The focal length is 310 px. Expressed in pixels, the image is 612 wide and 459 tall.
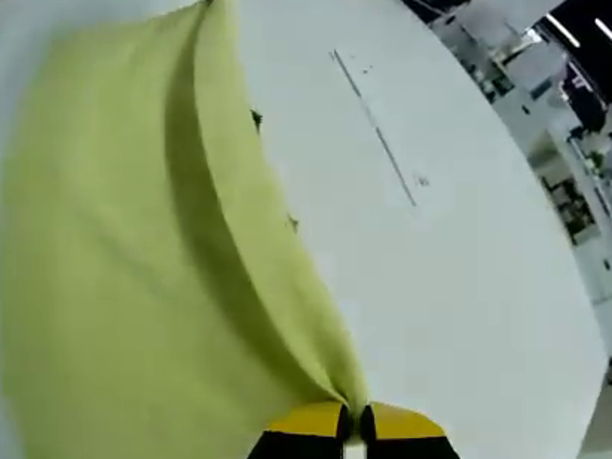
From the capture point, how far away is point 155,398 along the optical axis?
0.398 ft

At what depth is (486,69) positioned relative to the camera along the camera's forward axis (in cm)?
203.4

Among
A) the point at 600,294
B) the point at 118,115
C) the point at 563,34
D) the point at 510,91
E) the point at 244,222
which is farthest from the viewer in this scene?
the point at 563,34

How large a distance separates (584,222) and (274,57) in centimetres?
481.6

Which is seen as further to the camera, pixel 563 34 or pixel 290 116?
pixel 563 34

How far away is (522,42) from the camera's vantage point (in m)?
1.667

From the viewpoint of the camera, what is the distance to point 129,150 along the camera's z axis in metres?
0.164

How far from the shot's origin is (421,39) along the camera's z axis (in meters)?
0.733

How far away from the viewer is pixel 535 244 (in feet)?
1.490

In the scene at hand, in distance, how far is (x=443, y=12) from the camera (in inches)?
44.38

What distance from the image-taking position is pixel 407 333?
23.4cm

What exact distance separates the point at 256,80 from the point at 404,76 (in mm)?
324

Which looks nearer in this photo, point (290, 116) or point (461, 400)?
point (461, 400)

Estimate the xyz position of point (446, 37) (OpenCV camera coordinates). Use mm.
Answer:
(1090, -1642, 2088)

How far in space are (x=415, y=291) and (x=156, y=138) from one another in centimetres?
23.4

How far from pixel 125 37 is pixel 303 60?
0.739ft

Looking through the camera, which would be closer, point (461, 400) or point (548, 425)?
point (461, 400)

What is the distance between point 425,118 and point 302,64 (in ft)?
0.702

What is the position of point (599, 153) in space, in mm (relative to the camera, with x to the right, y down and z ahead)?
(4614, -1398, 3319)

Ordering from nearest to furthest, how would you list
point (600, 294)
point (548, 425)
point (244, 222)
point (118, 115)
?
1. point (244, 222)
2. point (118, 115)
3. point (548, 425)
4. point (600, 294)

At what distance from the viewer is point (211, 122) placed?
0.173m

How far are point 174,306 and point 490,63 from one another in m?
2.750

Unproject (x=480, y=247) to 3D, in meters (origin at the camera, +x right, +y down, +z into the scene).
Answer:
(0.215, 0.019, 0.347)
